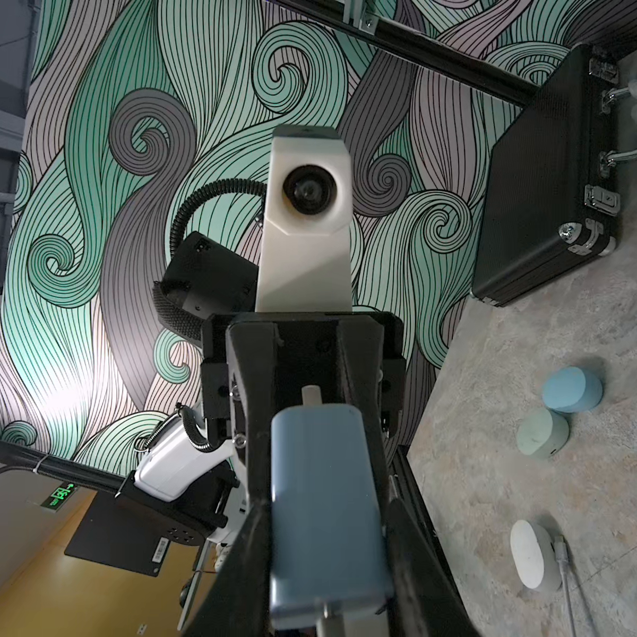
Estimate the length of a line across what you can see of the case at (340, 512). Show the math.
True span ≈ 2.5 cm
Endpoints: (272, 520), (379, 508)
Span in pixels = √((379 − 272)² + (520 − 508)²) = 108 px
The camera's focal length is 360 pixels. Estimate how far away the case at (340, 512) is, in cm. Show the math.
Distance from the camera = focal length × true span / span in pixels = 360 × 2.5 / 108 = 8.3 cm
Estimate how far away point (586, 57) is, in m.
0.473
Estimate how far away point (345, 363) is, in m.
0.145
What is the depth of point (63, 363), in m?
0.826
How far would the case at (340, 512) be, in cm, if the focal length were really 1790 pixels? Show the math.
Distance from the camera = focal length × true span / span in pixels = 1790 × 2.5 / 108 = 41.4 cm
